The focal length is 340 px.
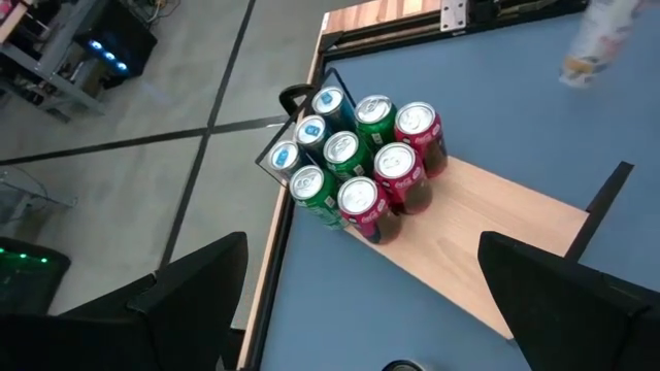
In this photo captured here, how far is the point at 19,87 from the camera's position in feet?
7.781

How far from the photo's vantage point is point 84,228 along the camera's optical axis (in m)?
2.154

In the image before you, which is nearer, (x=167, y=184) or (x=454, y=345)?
(x=454, y=345)

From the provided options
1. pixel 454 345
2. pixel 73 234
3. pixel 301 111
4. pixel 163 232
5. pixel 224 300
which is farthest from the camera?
pixel 73 234

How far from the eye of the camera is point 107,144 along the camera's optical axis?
99.00 inches

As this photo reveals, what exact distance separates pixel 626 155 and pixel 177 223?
1867mm

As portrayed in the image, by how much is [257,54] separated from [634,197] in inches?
87.71

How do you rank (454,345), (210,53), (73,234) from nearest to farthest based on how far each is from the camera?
(454,345) < (73,234) < (210,53)

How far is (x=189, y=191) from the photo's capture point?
1904 mm

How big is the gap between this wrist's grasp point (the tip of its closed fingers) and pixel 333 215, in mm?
408

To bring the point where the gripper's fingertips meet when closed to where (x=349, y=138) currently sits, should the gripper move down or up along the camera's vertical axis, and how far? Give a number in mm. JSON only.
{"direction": "up", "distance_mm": 91}

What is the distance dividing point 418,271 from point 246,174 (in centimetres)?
143.6

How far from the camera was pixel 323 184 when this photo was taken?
18.63 inches

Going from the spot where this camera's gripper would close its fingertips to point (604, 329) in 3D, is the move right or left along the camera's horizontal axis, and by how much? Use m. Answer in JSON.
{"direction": "right", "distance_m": 0.042}

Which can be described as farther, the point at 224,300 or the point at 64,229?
the point at 64,229

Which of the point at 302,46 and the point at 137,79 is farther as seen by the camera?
the point at 137,79

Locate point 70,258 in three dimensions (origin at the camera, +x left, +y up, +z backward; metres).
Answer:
(1.648, -0.439, -2.075)

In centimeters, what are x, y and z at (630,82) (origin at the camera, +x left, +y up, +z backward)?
(-47.1, 16.7, -52.2)

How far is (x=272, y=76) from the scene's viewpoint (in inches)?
81.90

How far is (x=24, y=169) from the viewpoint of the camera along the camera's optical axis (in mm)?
2844

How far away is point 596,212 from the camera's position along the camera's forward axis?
31.3 cm

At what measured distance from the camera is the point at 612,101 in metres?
0.522

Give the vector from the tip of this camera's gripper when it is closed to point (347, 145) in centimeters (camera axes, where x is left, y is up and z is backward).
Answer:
(-1.0, 8.0, -37.4)

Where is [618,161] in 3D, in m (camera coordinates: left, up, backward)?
(-0.418, 0.040, -0.483)

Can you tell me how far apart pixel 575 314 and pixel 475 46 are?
28.57 inches

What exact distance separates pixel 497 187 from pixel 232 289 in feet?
1.601

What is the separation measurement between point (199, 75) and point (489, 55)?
2.259 m
